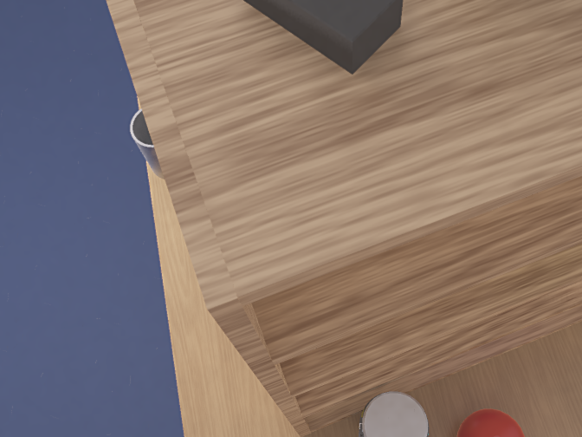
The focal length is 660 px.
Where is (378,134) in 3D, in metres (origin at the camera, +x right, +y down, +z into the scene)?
(0.041, -0.040, 0.311)

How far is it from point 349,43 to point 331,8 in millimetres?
21

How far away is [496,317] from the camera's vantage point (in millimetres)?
665

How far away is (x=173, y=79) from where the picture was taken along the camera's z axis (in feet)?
1.096

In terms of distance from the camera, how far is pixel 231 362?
817 millimetres

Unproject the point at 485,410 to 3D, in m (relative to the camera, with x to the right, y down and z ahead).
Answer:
(0.214, 0.212, 0.721)

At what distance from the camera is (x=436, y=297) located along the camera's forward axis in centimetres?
41.7

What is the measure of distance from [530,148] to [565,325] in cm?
55.6

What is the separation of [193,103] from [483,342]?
0.449 meters

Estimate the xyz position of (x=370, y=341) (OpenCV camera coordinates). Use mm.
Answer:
(64, 100, 535)

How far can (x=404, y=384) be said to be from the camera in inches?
30.49

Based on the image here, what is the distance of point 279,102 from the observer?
323 millimetres

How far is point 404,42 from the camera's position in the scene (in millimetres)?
332

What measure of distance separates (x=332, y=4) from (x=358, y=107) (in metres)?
0.049

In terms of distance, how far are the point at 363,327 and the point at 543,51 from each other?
0.637ft

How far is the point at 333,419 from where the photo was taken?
76.6 cm

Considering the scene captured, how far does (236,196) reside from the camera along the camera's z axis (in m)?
0.305
